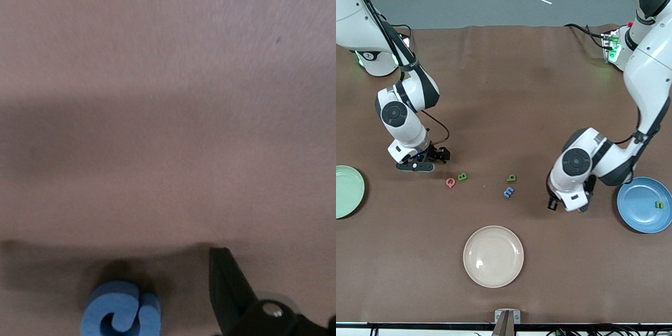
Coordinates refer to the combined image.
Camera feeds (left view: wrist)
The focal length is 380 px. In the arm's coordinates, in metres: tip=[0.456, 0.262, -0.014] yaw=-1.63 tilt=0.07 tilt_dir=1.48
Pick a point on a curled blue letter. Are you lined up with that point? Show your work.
Curled blue letter: pixel (121, 320)
Spot straight below the gripper: (97, 256)
Offset right in the image ≈ 0.012 m
Offset up in the image ≈ -0.015 m
Image right, in the arm's axes = (cos(yaw), sin(yaw)) = (cos(-1.63), sin(-1.63)) = (-0.059, -0.998)
Image up, in the arm's axes = (-sin(yaw), cos(yaw)) = (0.998, -0.059)
Move = offset right * image right + offset up * image up = 0.012 * (-0.059, -0.998) + (-0.015) * (0.998, -0.059) = (-0.016, -0.011) m
Target = tip + move = (0.456, 0.262) + (-0.016, -0.011) = (0.440, 0.251) m
Length of the move = sqrt((-0.016)^2 + (-0.011)^2) = 0.019 m
Lined up (within 0.02 m)? 0.019 < 0.02, so yes
